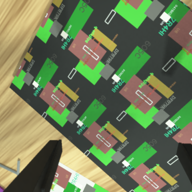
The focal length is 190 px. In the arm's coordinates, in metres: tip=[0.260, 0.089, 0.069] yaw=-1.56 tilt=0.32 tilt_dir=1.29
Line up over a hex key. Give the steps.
Hex key: pixel (2, 165)
Spot straight below the gripper: (134, 111)
Error right in the picture ≈ -0.184 m
Error up in the picture ≈ -0.116 m
Picture right, in the arm's axes = (cos(yaw), sin(yaw)) = (cos(-1.56), sin(-1.56)) = (0.011, -1.000)
Picture up, in the arm's axes = (-sin(yaw), cos(yaw)) = (1.000, 0.011)
Move = error right × picture right + error up × picture up = -0.184 × (0.011, -1.000) + (-0.116) × (1.000, 0.011) = (-0.118, 0.183) m
Goal = tip + move = (0.260, 0.089) + (-0.118, 0.183) = (0.142, 0.272) m
Distance to move = √((-0.118)² + 0.183²) = 0.218 m
Lined up already (within 0.02 m)? 0.218 ≥ 0.02, so no
